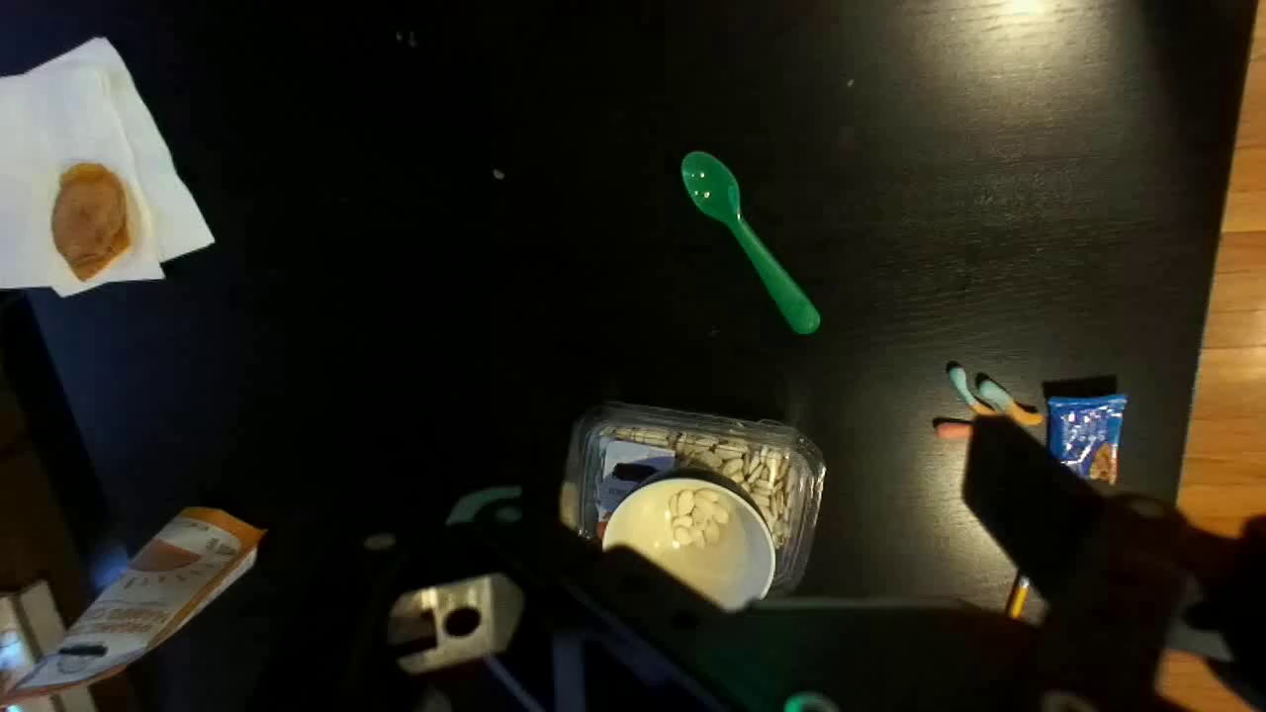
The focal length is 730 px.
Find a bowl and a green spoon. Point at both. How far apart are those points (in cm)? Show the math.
Bowl: at (683, 520), depth ≈ 53.0 cm
Green spoon: at (705, 174), depth ≈ 52.2 cm
Difference across the image ≈ 25.1 cm
Depth difference = 53.0 - 52.2 = 0.8 cm
Distance = √(difference across the image² + depth difference²) = √(25.1² + 0.8²) = 25.1 cm
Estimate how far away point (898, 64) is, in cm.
47.8
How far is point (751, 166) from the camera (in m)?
0.515
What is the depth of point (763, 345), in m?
0.556
